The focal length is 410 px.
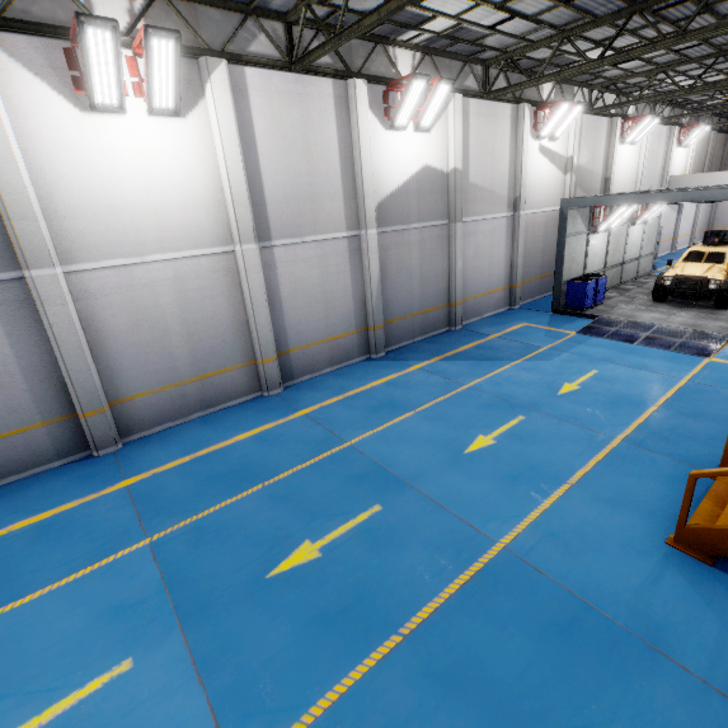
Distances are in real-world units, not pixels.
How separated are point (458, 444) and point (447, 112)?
436 inches

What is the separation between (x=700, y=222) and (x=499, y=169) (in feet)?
89.8

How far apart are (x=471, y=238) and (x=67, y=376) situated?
1335 centimetres

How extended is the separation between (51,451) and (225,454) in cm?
369

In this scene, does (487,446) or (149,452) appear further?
(149,452)

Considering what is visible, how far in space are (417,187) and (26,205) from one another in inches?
399

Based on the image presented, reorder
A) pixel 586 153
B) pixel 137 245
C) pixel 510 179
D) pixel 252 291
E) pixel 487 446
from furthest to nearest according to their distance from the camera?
1. pixel 586 153
2. pixel 510 179
3. pixel 252 291
4. pixel 137 245
5. pixel 487 446

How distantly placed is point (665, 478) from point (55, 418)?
1200 cm

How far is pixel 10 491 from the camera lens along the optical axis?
333 inches

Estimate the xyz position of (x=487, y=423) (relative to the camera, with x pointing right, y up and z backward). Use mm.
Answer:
(2823, -1351, -9158)

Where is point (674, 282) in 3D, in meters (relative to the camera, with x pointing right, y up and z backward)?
(12.13, 3.19, -15.35)

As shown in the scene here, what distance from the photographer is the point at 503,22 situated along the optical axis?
34.8ft

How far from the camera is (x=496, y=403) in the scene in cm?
1001

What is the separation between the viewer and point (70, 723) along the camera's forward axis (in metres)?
4.42

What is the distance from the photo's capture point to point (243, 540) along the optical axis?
259 inches

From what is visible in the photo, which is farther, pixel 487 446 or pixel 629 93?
pixel 629 93

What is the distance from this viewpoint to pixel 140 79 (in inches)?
325

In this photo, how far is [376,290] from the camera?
13.0 metres

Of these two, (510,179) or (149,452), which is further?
(510,179)

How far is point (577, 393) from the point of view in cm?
1011

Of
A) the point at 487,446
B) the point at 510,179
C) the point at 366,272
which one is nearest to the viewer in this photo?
the point at 487,446

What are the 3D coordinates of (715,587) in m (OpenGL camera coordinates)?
(4.47, -2.83, -5.01)

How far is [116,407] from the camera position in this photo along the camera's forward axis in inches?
376
